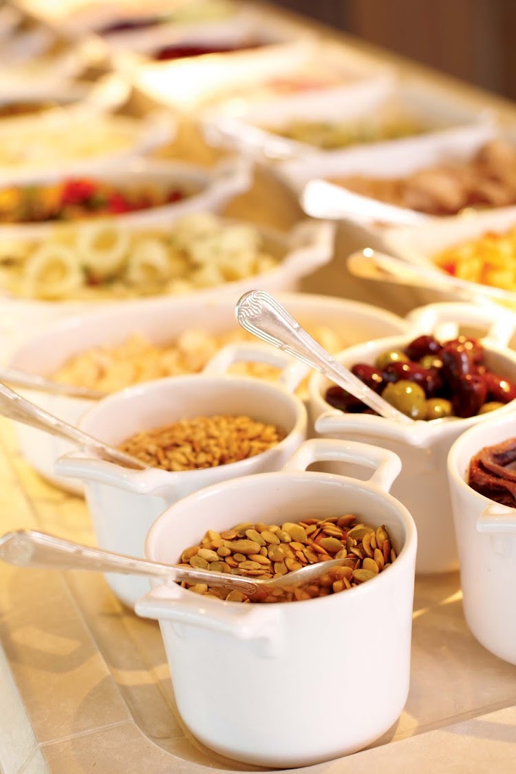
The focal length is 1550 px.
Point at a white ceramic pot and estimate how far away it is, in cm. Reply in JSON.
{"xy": [162, 334], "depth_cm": 88.6}
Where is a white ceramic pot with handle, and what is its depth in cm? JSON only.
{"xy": [162, 409], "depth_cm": 75.3}
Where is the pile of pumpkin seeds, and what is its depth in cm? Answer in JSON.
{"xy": [292, 556], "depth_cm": 63.3}
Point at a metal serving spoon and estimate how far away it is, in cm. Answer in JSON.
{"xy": [305, 348], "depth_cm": 67.2}
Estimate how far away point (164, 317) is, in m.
0.89
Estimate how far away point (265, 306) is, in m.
0.66
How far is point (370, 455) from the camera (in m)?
0.66
